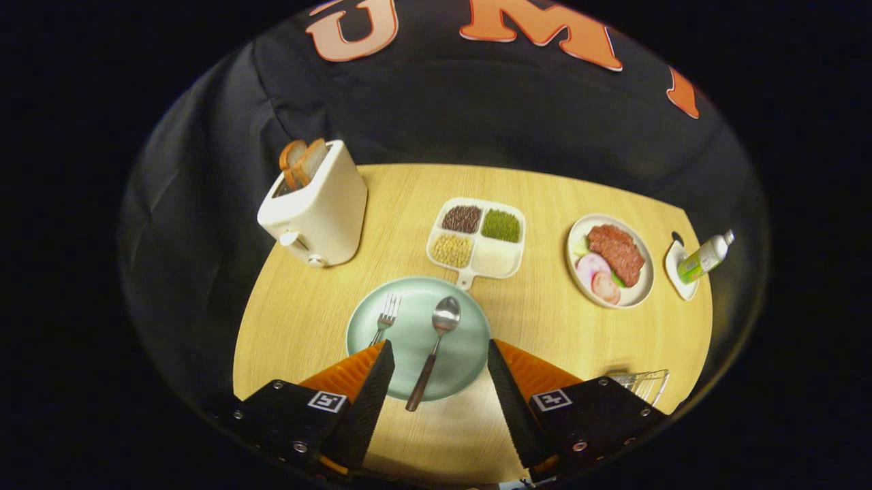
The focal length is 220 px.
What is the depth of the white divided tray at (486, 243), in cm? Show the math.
Real span ~ 17.0 cm
Edges: (429, 237), (522, 252)
Span in pixels = sqrt((522 - 429)**2 + (252 - 237)**2) = 94 px
Depth = focal length * real span / span in pixels = 220 * 17.0 / 94 = 39.8 cm
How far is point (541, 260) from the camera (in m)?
0.373
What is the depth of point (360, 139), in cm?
65.4
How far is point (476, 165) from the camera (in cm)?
64.2
